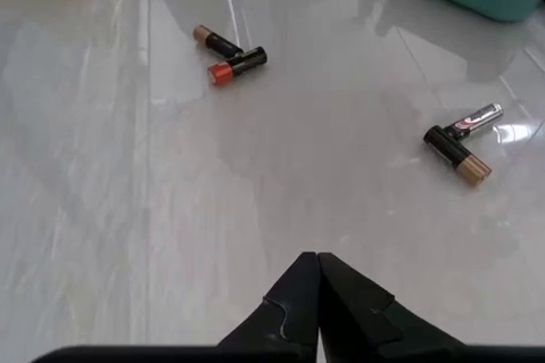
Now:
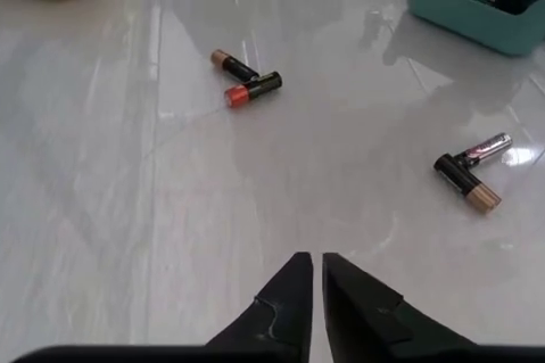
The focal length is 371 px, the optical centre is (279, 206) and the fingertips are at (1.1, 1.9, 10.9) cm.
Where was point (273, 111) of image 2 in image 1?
[259, 87]
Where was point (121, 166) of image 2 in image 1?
[114, 154]
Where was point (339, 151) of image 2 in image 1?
[326, 127]
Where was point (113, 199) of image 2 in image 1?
[105, 186]
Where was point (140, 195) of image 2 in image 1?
[134, 182]
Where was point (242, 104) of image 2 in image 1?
[226, 81]
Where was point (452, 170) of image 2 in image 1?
[441, 142]
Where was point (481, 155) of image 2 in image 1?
[472, 126]
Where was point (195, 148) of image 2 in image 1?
[187, 133]
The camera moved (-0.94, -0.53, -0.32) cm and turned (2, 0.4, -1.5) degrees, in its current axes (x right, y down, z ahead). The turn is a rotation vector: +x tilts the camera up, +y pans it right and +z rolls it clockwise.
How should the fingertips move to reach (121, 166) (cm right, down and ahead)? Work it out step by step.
Match in image 1: (114, 154)
Lens distortion: small
Corrected for the turn = (114, 154) rotated by (-2, -0.4, 1.5) degrees = (113, 163)
Disparity in x = 113 − 121 = -8 px, too small to triangulate
Depth ≈ 26.0 cm
Right of the camera = (x − centre x) × depth ÷ focal length = (121 − 279) × 26.0 ÷ 371 = -11.1 cm
Down from the camera = (y − centre y) × depth ÷ focal length = (166 − 206) × 26.0 ÷ 371 = -2.8 cm
Offset = (right, down, depth) − fingertips = (-11.1, -2.8, 26.0) − (1.1, 1.9, 10.9) = (-12.2, -4.7, 15.1) cm
If I closed now, would that point be between the fingertips? no
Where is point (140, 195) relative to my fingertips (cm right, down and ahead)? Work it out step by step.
Match in image 1: (134, 182)
Lens distortion: small
Corrected for the turn = (134, 182) rotated by (-2, -0.4, 1.5) degrees = (132, 191)
Disparity in x = 132 − 140 = -8 px, too small to triangulate
Depth ≈ 24.6 cm
Right of the camera = (x − centre x) × depth ÷ focal length = (140 − 279) × 24.6 ÷ 371 = -9.2 cm
Down from the camera = (y − centre y) × depth ÷ focal length = (195 − 206) × 24.6 ÷ 371 = -0.7 cm
Offset = (right, down, depth) − fingertips = (-9.2, -0.7, 24.6) − (1.1, 1.9, 10.9) = (-10.3, -2.6, 13.7) cm
If I closed now, would that point be between the fingertips? no
